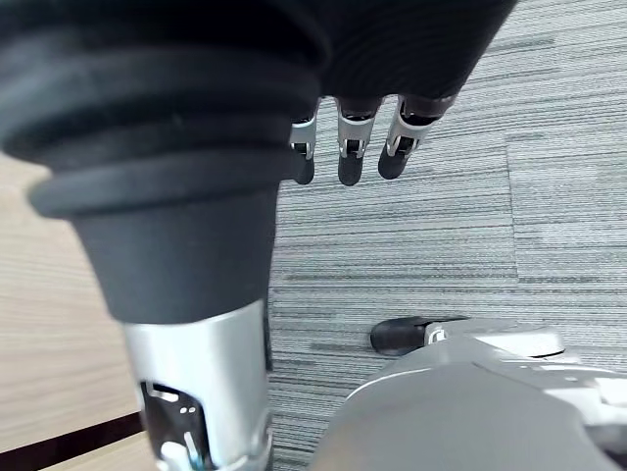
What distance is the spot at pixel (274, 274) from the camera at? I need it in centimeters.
67.6 cm.
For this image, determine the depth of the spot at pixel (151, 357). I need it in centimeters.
5.4 cm.
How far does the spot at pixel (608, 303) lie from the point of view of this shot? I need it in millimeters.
496 mm.
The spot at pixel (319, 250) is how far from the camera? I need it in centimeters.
65.9 cm.
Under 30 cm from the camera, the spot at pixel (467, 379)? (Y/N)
Y.
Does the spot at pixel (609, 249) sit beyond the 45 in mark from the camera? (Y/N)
N.
